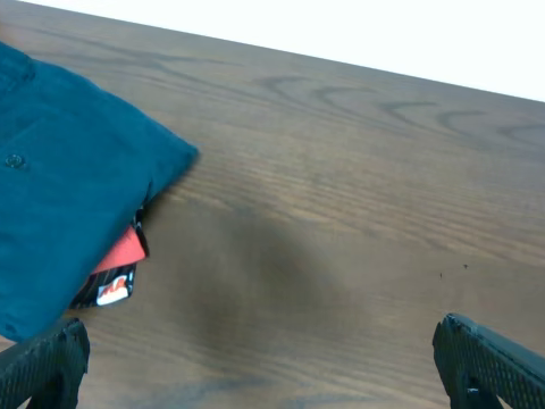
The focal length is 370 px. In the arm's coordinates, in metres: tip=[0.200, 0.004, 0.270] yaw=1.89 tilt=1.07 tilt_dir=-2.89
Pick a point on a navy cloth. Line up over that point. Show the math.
Navy cloth: at (34, 159)
Going straight down, the gripper lands: below the picture
Gap right in the picture ≈ -0.190 m
Gap up in the picture ≈ 0.203 m
Picture right, in the arm's axes = (cos(yaw), sin(yaw)) = (cos(1.89), sin(1.89)) = (-0.314, 0.949)
Picture up, in the arm's axes = (-sin(yaw), cos(yaw)) = (-0.949, -0.314)
Move = gap right * picture right + gap up * picture up = -0.190 * (-0.314, 0.949) + 0.203 * (-0.949, -0.314) = (-0.133, -0.244) m
Target = tip + move = (0.200, 0.004) + (-0.133, -0.244) = (0.067, -0.240) m
Length of the move = sqrt((-0.133)^2 + (-0.244)^2) = 0.278 m
Lined up already (within 0.02 m)? 0.278 >= 0.02, so no
